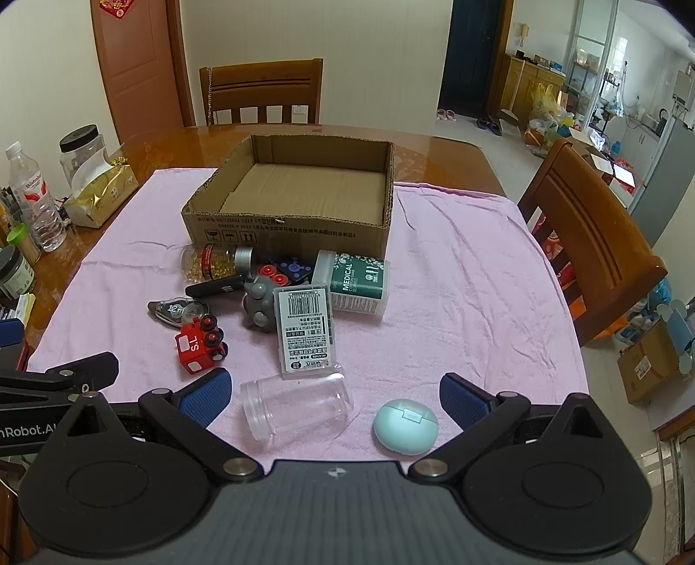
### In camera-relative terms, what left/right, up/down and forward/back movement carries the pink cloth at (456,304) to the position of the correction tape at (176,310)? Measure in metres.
left: 0.329; down: 0.006; back: 0.029

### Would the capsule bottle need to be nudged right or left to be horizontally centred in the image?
right

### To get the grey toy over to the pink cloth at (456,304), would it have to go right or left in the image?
right

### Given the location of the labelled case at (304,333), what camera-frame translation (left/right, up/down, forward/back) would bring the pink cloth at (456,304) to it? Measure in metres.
left: 0.174; down: 0.025; back: 0.065

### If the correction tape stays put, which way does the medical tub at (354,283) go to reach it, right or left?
left

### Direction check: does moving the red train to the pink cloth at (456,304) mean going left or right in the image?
right

